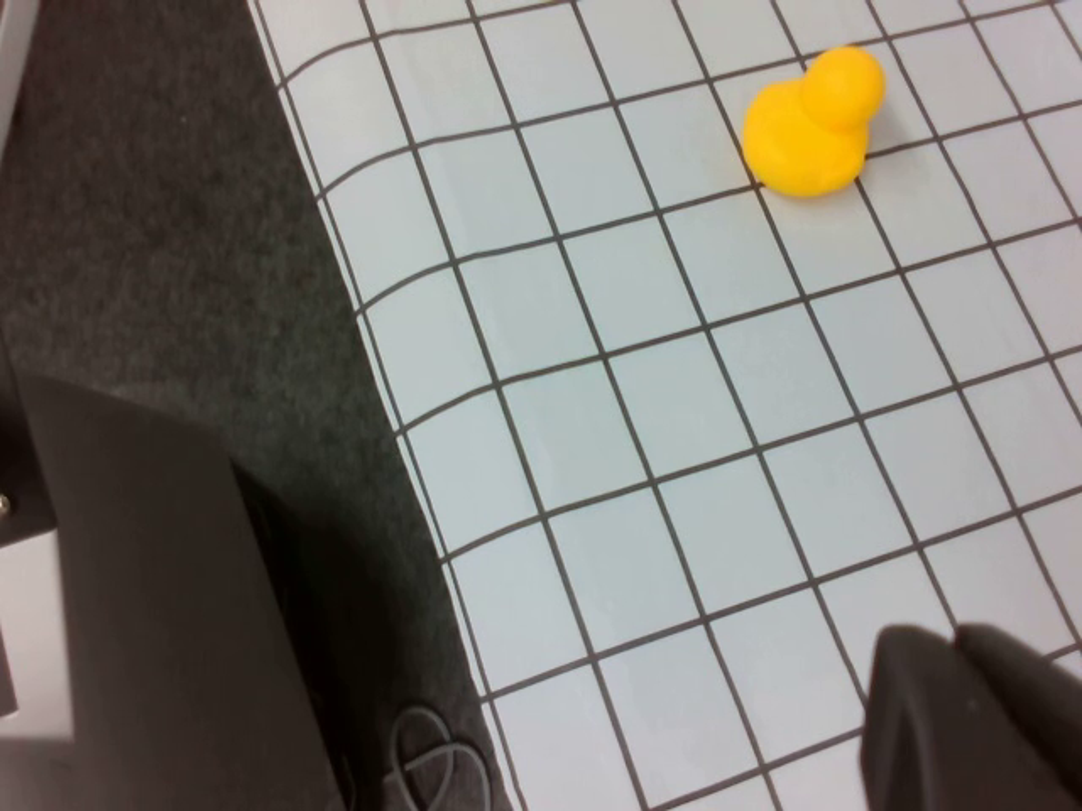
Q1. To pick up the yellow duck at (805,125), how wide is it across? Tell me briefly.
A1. The yellow duck at (805,125) is approximately 4.4 cm in width.

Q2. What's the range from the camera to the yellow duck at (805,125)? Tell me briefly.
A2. The yellow duck at (805,125) appears at a camera distance of 37.7 cm.

